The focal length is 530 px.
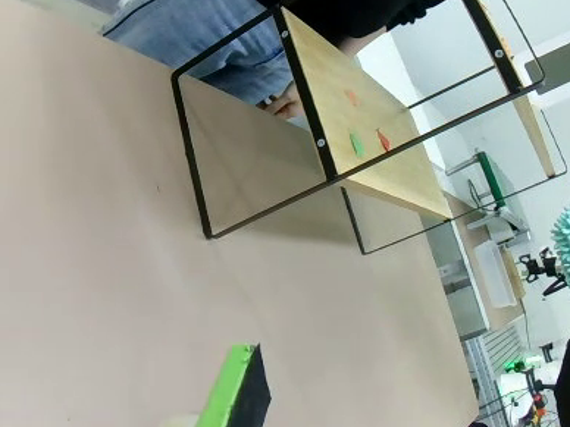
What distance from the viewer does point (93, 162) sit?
45.8cm

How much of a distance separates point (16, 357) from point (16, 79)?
0.770 ft

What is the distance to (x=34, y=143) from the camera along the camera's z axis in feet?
1.329

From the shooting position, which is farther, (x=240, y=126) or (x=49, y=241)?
(x=240, y=126)

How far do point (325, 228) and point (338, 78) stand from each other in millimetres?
284

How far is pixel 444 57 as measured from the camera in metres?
2.683

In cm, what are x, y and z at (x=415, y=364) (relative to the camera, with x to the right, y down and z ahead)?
(23.8, 27.7, 92.8)

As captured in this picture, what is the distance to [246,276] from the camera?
0.597 meters

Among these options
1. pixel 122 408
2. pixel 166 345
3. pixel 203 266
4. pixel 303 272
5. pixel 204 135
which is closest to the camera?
pixel 122 408

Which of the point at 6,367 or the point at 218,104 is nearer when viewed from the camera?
the point at 6,367

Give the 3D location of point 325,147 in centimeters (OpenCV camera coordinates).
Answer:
(3.8, -6.1, 49.0)

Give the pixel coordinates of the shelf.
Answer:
[375, 131]

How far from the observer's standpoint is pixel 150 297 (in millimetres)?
458

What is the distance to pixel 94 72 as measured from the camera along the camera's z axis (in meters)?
0.501

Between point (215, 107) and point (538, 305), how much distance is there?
9.713 ft

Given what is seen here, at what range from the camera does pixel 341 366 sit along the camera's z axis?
70.2cm

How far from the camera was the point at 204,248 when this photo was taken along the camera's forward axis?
553 millimetres

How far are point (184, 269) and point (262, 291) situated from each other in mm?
128
